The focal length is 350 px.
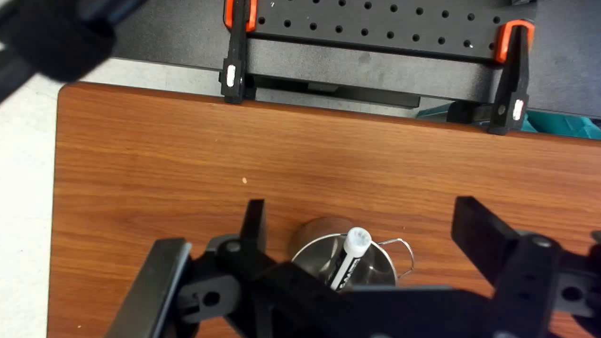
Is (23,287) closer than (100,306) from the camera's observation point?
No

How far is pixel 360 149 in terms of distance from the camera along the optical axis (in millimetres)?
345

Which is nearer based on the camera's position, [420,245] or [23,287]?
[420,245]

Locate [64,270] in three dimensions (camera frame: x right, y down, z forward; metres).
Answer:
(-0.243, 0.105, 0.358)

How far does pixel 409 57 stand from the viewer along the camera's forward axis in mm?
356

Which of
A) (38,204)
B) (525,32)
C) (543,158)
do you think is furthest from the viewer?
(38,204)

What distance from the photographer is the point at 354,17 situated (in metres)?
0.339

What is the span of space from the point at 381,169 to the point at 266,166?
0.115 m

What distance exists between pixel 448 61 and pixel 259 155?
8.48 inches

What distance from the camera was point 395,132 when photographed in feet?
1.126

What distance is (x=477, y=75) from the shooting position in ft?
1.176

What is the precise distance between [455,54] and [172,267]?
34.2cm

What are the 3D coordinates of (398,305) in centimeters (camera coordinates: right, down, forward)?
(2.4, 3.4, 8.6)

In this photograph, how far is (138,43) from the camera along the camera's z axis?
0.351 meters

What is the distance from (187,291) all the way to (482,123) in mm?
369

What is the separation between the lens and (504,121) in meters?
0.321

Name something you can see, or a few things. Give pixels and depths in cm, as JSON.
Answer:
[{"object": "marker", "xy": [348, 263], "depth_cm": 26.8}, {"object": "table", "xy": [139, 187], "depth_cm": 34.8}]

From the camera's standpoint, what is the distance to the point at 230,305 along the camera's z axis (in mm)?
106
